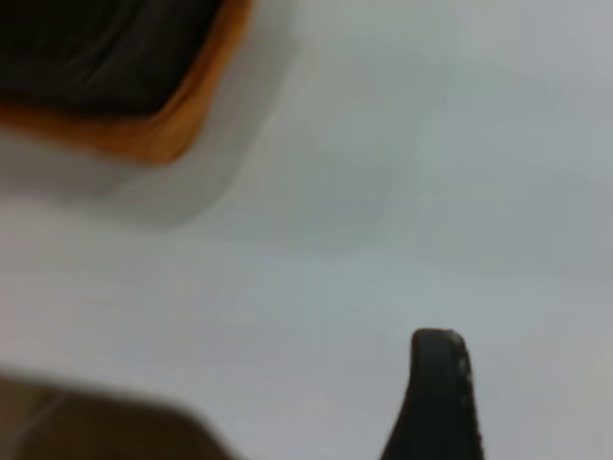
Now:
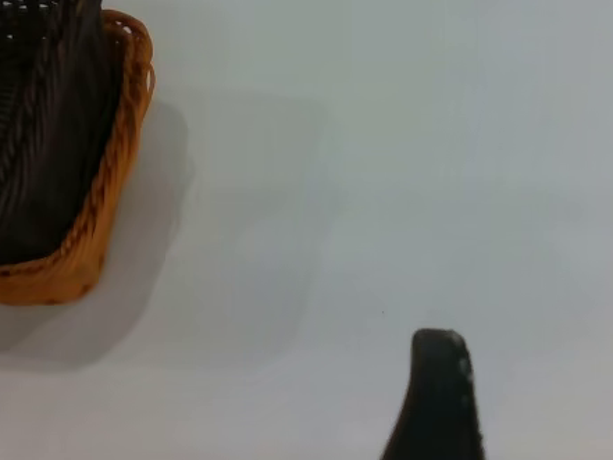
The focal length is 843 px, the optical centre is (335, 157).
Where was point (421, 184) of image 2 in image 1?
[535, 96]
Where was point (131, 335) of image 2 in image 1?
[221, 204]
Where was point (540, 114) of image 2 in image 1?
out of view
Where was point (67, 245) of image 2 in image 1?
[170, 107]
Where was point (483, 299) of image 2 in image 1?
[581, 225]
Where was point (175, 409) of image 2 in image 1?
[256, 282]
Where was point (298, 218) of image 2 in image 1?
[400, 113]
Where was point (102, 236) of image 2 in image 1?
[204, 103]
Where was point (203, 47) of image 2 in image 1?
out of view
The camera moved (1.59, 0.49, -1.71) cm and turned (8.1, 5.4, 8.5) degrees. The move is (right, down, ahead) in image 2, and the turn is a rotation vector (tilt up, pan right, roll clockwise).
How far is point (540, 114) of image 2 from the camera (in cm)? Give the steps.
Same point in image 1: out of view, so can't triangulate
Estimated depth ≈ 57.2 cm
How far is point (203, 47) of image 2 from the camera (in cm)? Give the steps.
Same point in image 1: out of view, so can't triangulate
Estimated depth ≈ 61.7 cm
